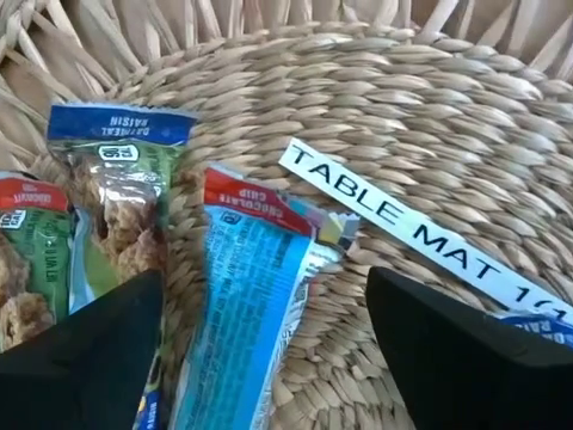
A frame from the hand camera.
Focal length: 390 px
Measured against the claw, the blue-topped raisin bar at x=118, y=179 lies left.
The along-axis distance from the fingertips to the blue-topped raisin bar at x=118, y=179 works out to 1.1 cm.
